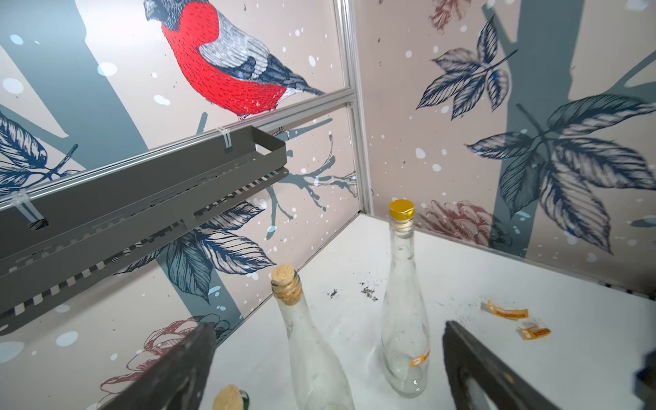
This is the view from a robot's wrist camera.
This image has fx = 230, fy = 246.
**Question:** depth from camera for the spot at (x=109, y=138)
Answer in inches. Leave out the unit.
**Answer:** 14.7

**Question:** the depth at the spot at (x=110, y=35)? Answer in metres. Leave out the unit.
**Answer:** 0.354

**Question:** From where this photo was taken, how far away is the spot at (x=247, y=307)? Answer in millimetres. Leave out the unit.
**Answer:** 622

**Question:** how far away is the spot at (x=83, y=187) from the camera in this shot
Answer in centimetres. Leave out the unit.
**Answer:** 32.0

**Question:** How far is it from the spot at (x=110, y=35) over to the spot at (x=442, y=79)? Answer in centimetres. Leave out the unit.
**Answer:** 65.1

